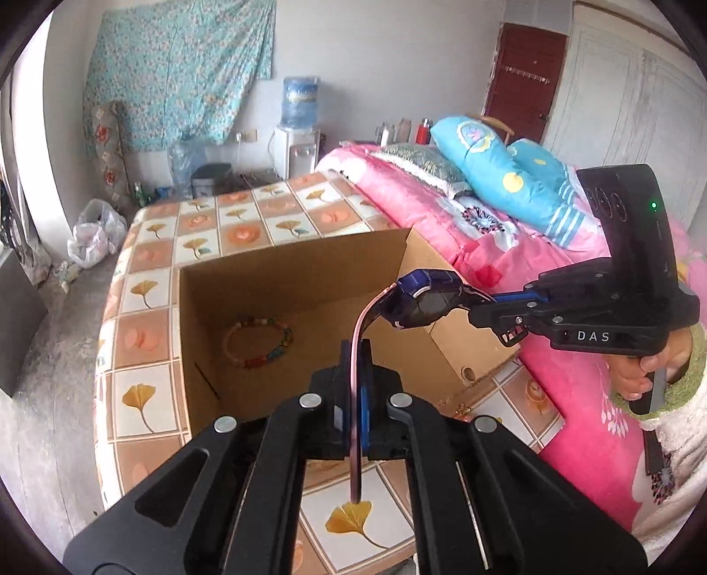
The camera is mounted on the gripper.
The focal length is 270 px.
depth of the spot at <291, 421>
Answer: 0.070 metres.
what is distance of the spot at <460, 204> to the camera
Answer: 0.666 metres.
The spot at <338, 230> or the spot at <540, 128>, farther from camera?
Answer: The spot at <540, 128>.
Judge whether the spot at <398, 508> lies more than 0.1 metres away from the camera.
Answer: Yes.
